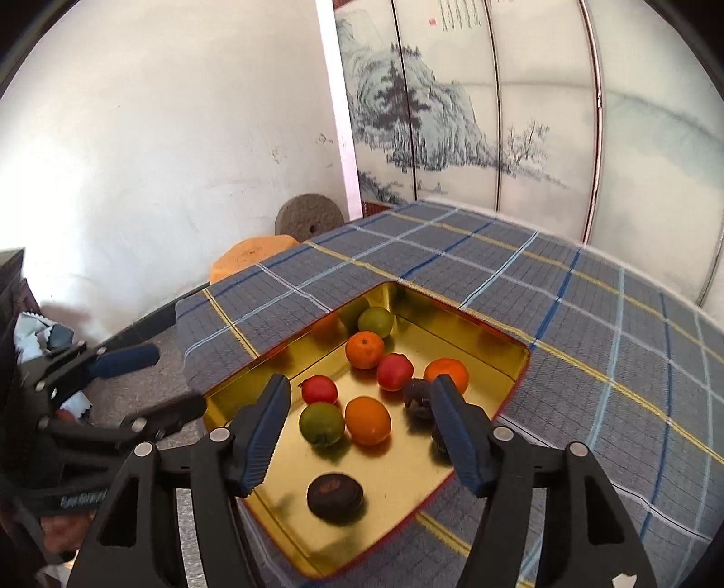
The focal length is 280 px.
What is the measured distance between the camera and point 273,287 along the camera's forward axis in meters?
0.421

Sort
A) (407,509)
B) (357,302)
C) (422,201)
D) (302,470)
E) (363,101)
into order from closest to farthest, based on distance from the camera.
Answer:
1. (407,509)
2. (302,470)
3. (357,302)
4. (422,201)
5. (363,101)

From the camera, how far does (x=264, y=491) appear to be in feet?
0.586

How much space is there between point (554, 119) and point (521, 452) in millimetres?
1044

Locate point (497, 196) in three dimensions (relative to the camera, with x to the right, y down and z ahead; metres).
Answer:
(0.611, -0.489, 1.057)

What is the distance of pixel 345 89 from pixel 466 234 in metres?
1.496

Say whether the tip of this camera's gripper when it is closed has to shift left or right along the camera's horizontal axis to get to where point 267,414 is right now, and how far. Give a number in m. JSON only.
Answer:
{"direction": "left", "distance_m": 0.033}

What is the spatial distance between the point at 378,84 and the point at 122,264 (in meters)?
1.731

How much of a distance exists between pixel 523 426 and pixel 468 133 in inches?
48.53

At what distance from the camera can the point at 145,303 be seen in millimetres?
1303

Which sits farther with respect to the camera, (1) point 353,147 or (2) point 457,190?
(1) point 353,147

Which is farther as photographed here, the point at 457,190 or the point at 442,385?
the point at 457,190

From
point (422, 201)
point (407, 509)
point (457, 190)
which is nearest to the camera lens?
point (407, 509)

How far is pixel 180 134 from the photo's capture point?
1.028 meters

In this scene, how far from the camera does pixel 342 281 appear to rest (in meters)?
0.409

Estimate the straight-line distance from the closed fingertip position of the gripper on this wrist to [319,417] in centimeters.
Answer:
8.8

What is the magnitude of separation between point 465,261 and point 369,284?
0.534 ft

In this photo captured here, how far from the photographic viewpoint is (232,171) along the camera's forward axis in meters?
1.317

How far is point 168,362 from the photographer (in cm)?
120.6

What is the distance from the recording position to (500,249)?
1.460ft

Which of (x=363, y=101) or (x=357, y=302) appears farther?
(x=363, y=101)

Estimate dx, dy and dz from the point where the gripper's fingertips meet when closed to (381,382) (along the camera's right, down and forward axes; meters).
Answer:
(0.018, 0.030, 0.110)

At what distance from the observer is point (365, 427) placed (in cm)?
19.4

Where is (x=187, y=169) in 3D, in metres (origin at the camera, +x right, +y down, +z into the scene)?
(-0.922, -0.732, 1.152)

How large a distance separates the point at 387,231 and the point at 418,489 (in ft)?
1.556

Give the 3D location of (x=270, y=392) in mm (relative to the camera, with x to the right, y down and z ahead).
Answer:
(-34, 33, 99)

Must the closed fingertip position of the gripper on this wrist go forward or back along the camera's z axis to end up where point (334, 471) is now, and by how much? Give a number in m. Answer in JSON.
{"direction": "forward", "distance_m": 0.063}
